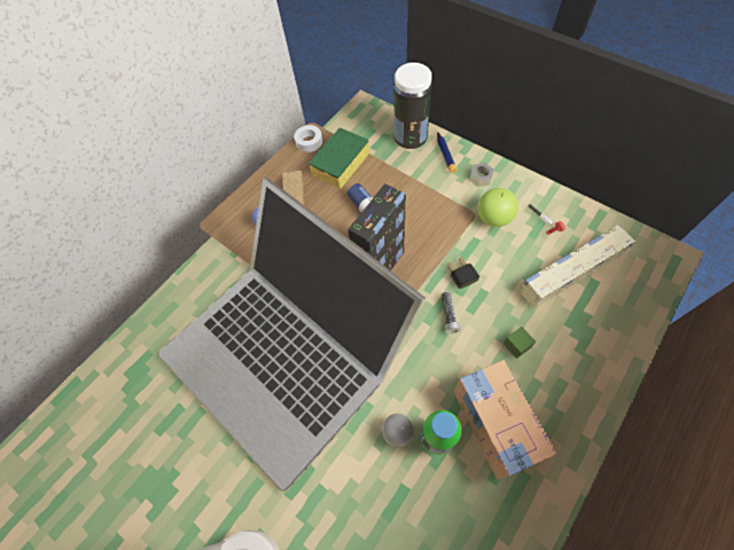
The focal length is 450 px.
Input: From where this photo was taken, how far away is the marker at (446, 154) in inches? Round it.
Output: 34 inches
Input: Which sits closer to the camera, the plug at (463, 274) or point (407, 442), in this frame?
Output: Point (407, 442)
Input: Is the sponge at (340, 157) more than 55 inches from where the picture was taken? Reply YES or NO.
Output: NO
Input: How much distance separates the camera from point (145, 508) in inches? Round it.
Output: 25 inches
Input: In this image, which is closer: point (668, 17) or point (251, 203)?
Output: Point (251, 203)
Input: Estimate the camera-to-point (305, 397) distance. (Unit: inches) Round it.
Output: 27 inches
